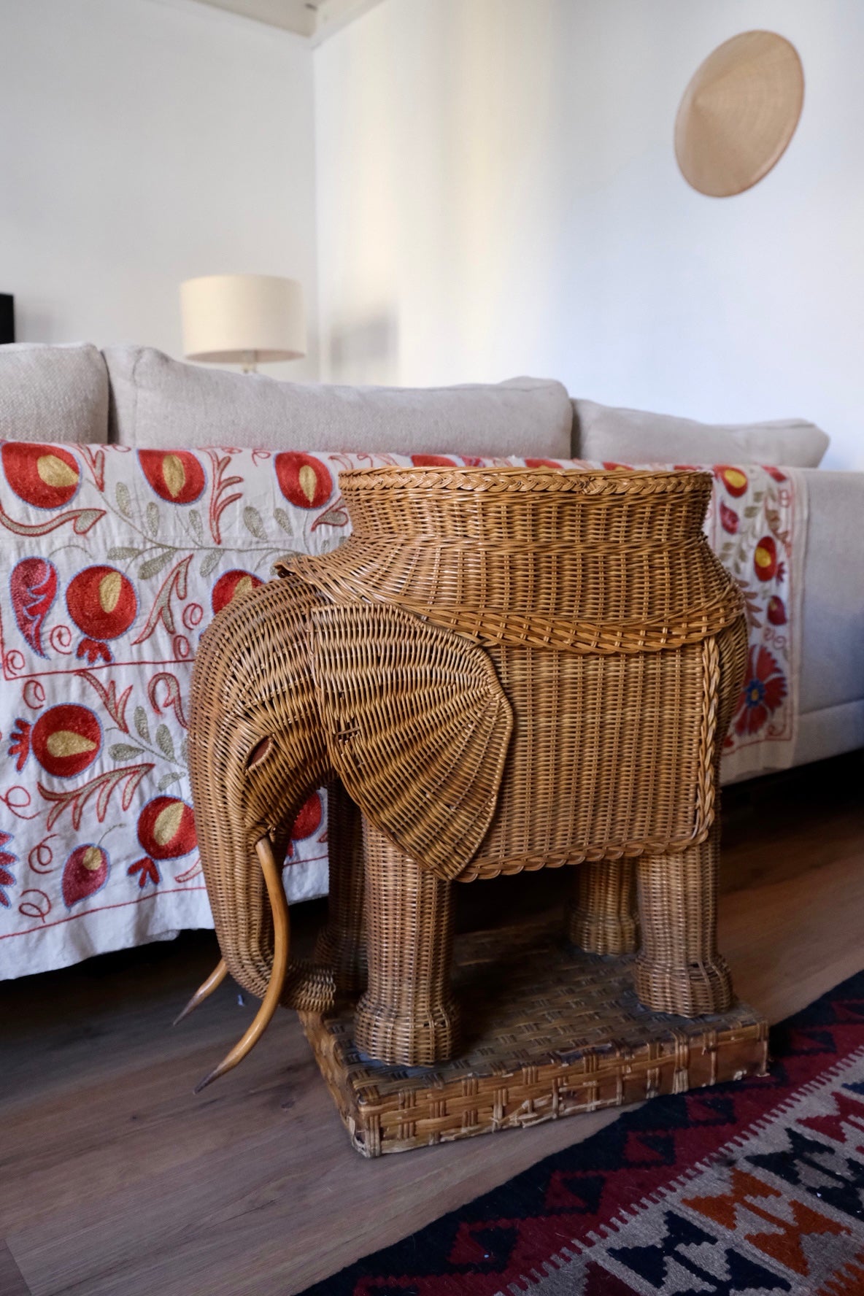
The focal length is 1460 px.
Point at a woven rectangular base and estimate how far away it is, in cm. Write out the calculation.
Position in the image: (534, 1047)
Edges: (324, 1078), (760, 1016)
Size in pixels = √((760 - 324)² + (1078 - 1016)²) = 440 px
Physical size ≈ 41.5 cm
Distance = focal length × physical size / size in pixels = 1460 × 41.5 / 440 = 137.7 cm
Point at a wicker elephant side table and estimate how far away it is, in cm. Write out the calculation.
Position in the image: (479, 753)
Edges: (329, 1080), (609, 473)
Size in pixels = √((609 - 329)² + (1080 - 473)²) = 668 px
Physical size ≈ 58.5 cm
Distance = focal length × physical size / size in pixels = 1460 × 58.5 / 668 = 127.9 cm
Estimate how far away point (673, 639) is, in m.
1.32
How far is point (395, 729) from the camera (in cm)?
124.9
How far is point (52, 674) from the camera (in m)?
1.40
